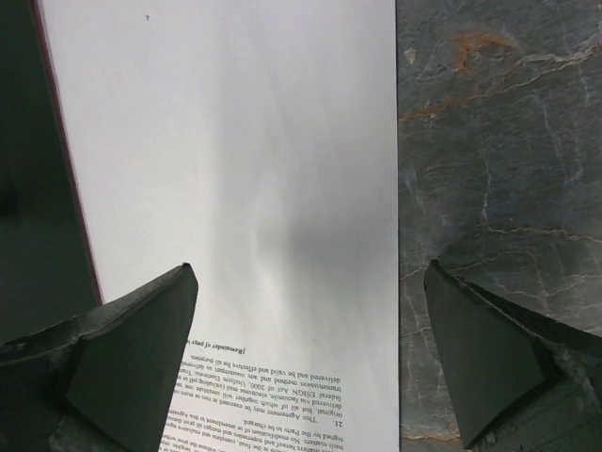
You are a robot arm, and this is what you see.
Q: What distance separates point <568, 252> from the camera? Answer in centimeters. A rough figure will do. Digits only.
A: 13
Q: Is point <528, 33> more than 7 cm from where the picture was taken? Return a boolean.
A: true
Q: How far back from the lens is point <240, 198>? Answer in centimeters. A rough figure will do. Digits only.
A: 18
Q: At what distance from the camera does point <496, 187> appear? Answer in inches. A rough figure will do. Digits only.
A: 5
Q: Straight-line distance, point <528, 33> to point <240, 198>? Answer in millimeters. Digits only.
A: 121
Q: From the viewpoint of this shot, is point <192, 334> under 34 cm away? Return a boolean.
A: true
